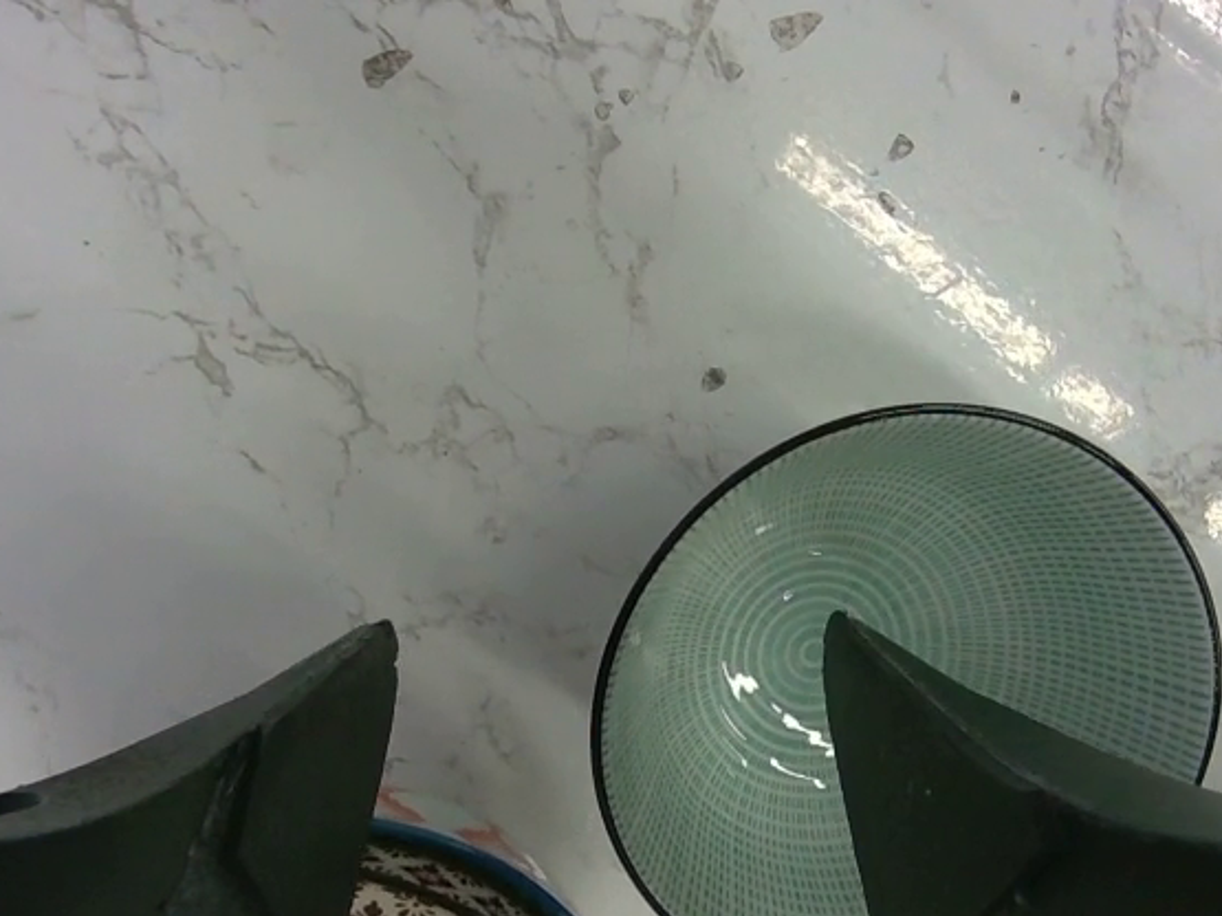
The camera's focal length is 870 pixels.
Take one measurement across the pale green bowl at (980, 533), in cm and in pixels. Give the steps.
Physical span ≈ 10.9 cm
Edges: (625, 863), (1154, 498)
Apparent span = √((1154 - 625)² + (863 - 498)²) = 643 px
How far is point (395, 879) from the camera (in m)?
0.15
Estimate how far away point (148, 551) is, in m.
0.19
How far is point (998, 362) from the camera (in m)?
0.20
